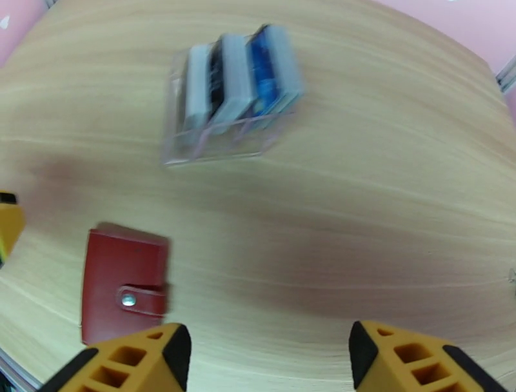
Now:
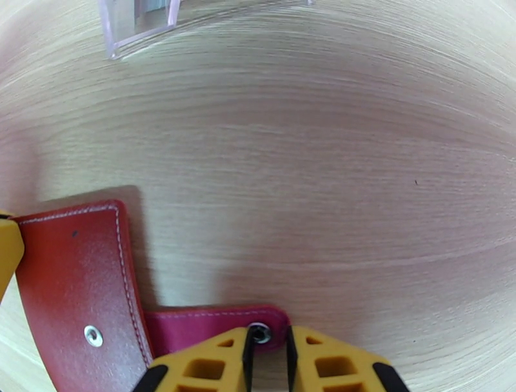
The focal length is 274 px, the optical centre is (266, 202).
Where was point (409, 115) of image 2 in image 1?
[298, 217]
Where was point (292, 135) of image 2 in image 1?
[239, 222]
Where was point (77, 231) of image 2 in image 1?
[135, 244]
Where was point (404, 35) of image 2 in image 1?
[309, 173]
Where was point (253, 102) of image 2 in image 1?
[224, 205]
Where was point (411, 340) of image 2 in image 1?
[292, 333]
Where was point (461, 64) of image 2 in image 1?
[346, 187]
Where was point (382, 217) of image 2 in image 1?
[275, 263]
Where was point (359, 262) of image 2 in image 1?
[262, 282]
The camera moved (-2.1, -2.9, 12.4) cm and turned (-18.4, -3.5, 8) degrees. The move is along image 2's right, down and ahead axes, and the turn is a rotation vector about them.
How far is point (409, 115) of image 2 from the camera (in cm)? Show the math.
In image 1: (298, 217)
Lens distortion: too large to triangulate
Depth by eye ≈ 9.5 cm
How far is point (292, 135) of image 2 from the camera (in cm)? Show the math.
In image 1: (239, 222)
Lens distortion: small
Without the rotation = (239, 222) rotated by (18.4, 3.5, -8) degrees = (252, 135)
Shift in x = 252 − 292 = -40 px
Pixels from centre = 252 − 266 = -14 px
Depth = (focal length × move right − pixels from centre × move ahead) / shift = (274 × (-2.1) − (-14) × 12.4) / (-40) = (-575.4 − (-173.6)) / (-40) = -401.8 / (-40) = 10.0 cm
